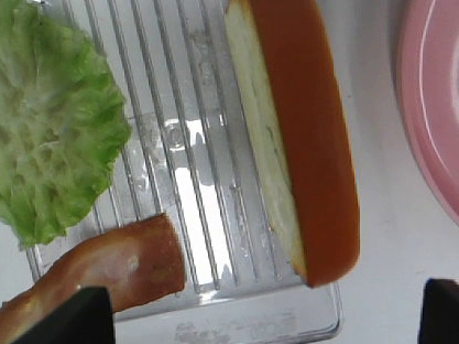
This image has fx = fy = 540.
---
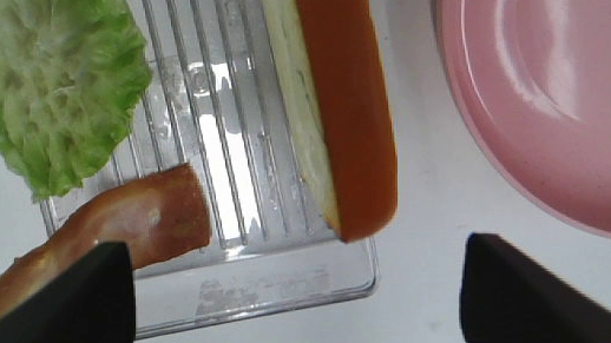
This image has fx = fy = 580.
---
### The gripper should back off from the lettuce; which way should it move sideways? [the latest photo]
Right

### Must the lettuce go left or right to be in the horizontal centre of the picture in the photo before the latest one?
Right

